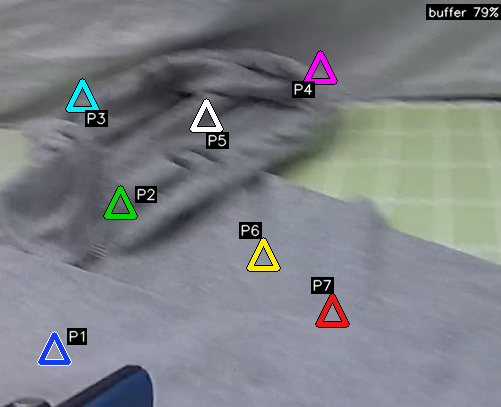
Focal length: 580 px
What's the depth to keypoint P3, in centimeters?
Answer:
56.1 cm.
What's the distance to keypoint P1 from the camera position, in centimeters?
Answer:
29.5 cm.
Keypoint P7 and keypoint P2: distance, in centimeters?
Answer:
17.6 cm.
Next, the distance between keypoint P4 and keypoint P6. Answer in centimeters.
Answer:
22.6 cm.
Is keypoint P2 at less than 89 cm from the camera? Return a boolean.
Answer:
True
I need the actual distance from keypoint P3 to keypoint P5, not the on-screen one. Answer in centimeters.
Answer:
15.8 cm.
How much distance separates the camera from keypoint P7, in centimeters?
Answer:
29.3 cm.
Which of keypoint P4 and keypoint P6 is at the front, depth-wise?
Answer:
Keypoint P6.
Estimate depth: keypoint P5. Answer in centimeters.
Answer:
48.5 cm.
